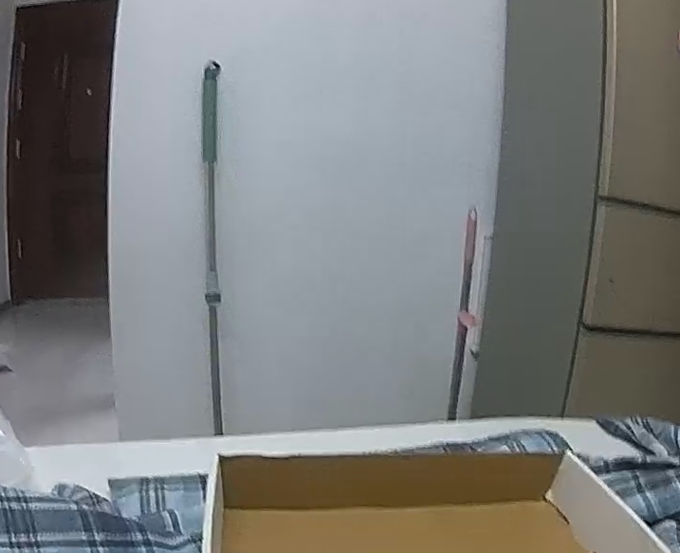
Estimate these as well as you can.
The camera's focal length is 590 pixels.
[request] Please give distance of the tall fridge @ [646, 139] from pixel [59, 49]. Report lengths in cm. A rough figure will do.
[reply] My estimate is 376 cm.
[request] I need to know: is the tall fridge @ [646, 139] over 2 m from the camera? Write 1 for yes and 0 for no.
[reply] 0
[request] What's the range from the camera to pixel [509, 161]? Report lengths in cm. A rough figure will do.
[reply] Looks like 140 cm.
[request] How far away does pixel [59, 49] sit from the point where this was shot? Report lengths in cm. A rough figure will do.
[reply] Somewhere near 349 cm.
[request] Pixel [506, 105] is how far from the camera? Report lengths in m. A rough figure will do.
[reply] I'd say 1.41 m.
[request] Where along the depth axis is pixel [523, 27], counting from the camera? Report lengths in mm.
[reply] 1294 mm.
